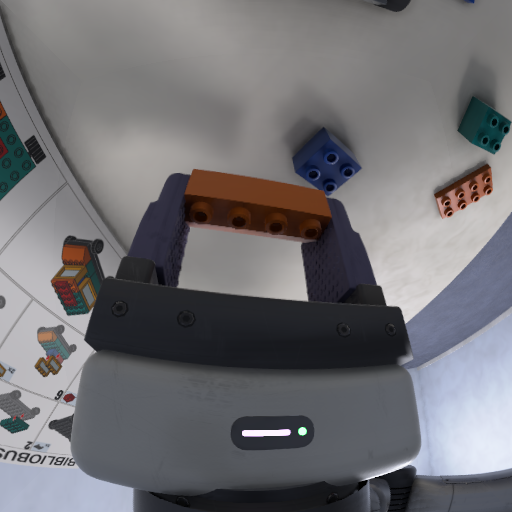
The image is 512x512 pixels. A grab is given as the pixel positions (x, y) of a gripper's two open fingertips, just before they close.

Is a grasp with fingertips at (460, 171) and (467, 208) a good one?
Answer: Yes

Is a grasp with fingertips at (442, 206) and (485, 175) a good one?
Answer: No

